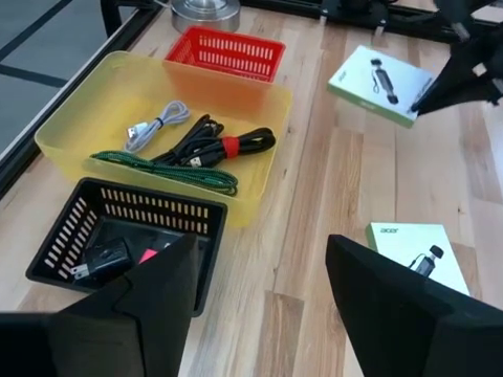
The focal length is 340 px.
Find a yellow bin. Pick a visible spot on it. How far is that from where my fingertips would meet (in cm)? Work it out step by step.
Where the fingertips would meet: at (265, 251), depth ≈ 11.0 cm
Yellow bin: at (132, 84), depth ≈ 48.3 cm
Forward = object depth − fingertip depth = 48.3 − 11.0 = 37.3 cm
Right of the fingertips ≈ -15.5 cm
Down from the fingertips ≈ -17.2 cm
Total distance = √(forward² + right² + down²) = √(37.3² + (-15.5)² + (-17.2)²) = 43.9 cm
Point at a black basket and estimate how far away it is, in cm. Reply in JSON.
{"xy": [130, 207], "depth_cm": 35.6}
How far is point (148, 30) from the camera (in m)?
0.608
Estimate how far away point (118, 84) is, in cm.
47.6
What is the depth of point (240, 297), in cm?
33.5
